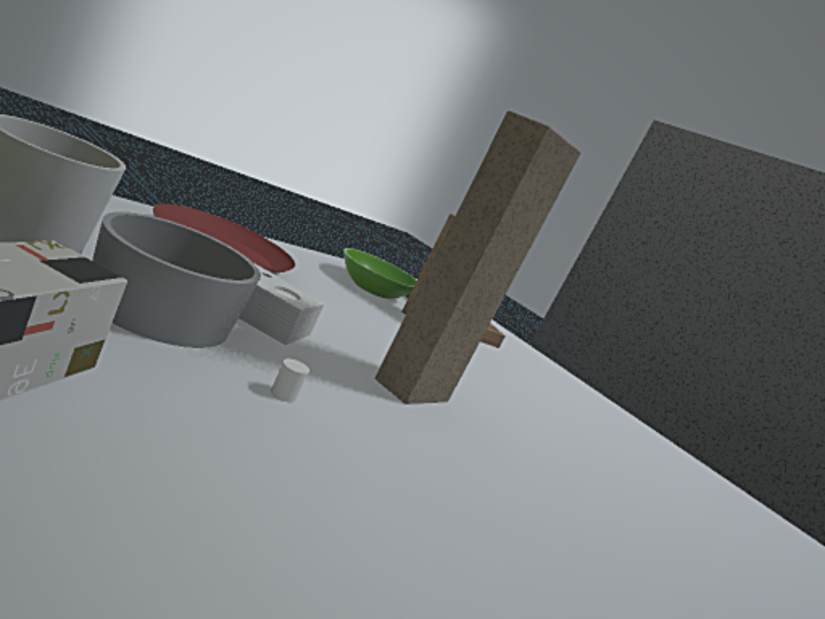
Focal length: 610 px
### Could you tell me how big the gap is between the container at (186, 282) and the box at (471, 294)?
11.0 cm.

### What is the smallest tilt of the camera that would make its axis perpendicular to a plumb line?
13 degrees.

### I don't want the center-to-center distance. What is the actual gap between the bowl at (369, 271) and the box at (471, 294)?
19.5 cm.

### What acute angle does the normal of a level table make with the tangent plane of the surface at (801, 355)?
0 degrees.

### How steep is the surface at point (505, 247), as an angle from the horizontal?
90 degrees.

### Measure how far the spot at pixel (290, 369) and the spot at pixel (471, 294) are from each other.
14.5 cm.

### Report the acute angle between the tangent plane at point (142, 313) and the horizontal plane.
84 degrees.

